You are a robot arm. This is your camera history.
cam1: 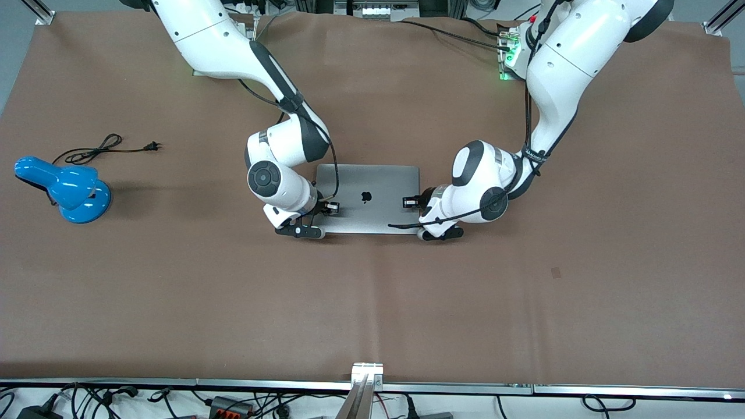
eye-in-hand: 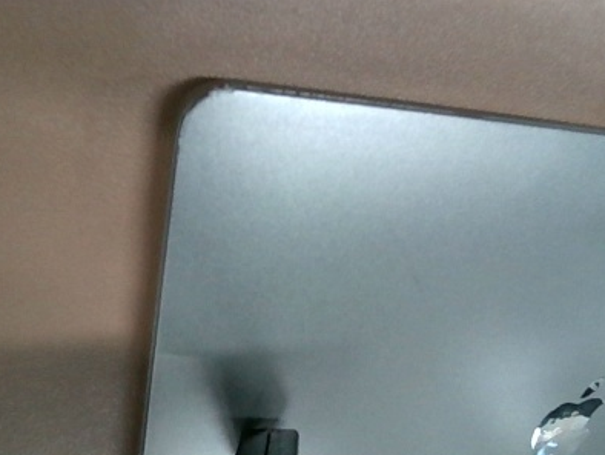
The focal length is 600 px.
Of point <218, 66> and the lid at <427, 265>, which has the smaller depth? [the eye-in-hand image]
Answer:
point <218, 66>
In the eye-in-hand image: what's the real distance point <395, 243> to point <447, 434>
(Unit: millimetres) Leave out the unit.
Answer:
82
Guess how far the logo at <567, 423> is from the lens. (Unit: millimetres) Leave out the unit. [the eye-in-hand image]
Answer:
222
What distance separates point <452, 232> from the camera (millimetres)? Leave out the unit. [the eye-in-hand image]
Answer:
161
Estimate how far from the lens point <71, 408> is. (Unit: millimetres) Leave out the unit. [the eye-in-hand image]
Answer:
152
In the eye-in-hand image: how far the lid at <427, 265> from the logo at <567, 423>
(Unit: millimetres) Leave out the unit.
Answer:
109
